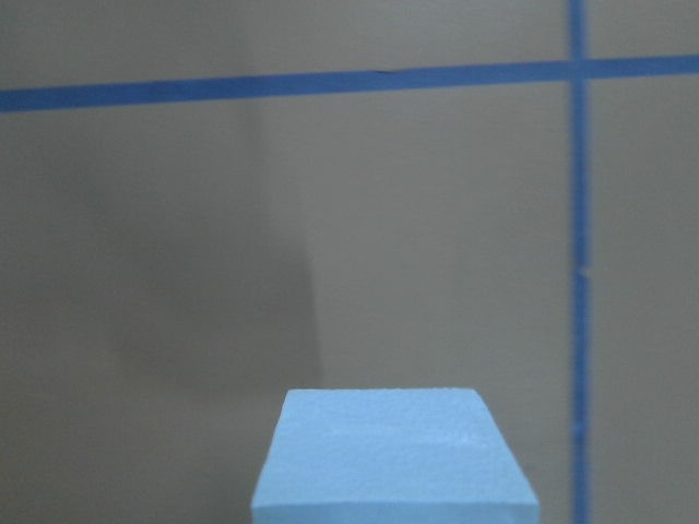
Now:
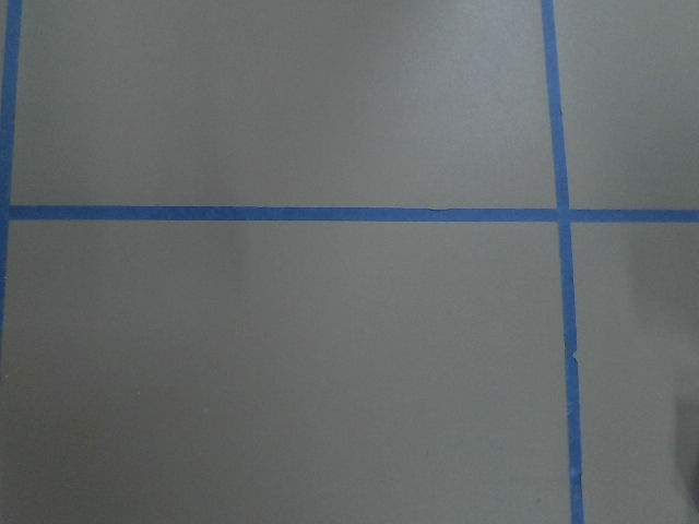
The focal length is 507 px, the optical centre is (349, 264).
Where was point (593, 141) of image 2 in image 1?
out of view
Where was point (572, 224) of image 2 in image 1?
[590, 82]
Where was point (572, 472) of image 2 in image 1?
[574, 427]
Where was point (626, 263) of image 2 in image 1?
[663, 140]
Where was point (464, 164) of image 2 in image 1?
out of view
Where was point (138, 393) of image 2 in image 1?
out of view
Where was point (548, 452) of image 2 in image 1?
[546, 405]
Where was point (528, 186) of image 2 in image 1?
[525, 24]
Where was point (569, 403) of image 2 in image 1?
[576, 340]
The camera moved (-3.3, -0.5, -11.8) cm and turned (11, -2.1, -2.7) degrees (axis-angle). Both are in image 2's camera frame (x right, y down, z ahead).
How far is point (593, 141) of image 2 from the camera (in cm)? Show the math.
In image 1: out of view, so can't triangulate
Estimated depth ~ 38.5 cm
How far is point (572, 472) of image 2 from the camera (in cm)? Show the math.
In image 1: (574, 427)
Lens distortion: small
Without the rotation = (574, 427) rotated by (-11, 2.1, 2.7) degrees = (607, 560)
Disparity in y = 560 - 472 = 88 px
Pixels from centre = 560 - 264 = 296 px
Depth = (focal length * move down - pixels from centre * move ahead) / disparity = (507 * (-0.5) - 296 * (-11.8)) / 88 = (-253.5 - (-3492.8)) / 88 = 3239.3 / 88 = 36.8 cm
